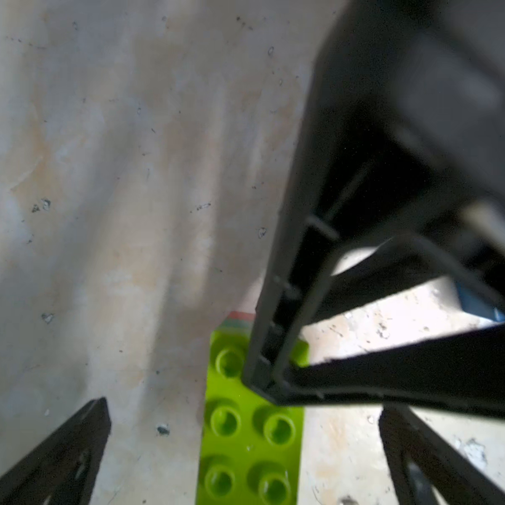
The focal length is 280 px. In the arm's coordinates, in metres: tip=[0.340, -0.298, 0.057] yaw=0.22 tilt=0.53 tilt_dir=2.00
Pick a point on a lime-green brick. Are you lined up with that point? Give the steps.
Lime-green brick: pixel (247, 458)
Where the gripper would land: (259, 368)
Error right in the image ≈ 0.001 m
Error up in the image ≈ -0.011 m
Image right, in the arm's axes = (cos(yaw), sin(yaw)) = (cos(0.22), sin(0.22)) = (0.976, 0.218)
Image up, in the arm's axes = (-sin(yaw), cos(yaw)) = (-0.218, 0.976)
Move = error right * image right + error up * image up = 0.001 * (0.976, 0.218) + (-0.011) * (-0.218, 0.976) = (0.003, -0.011) m
Goal = tip + move = (0.340, -0.298) + (0.003, -0.011) = (0.343, -0.309) m
Distance to move = sqrt(0.003^2 + (-0.011)^2) = 0.011 m
Lined up (within 0.02 m)? 0.011 < 0.02, so yes
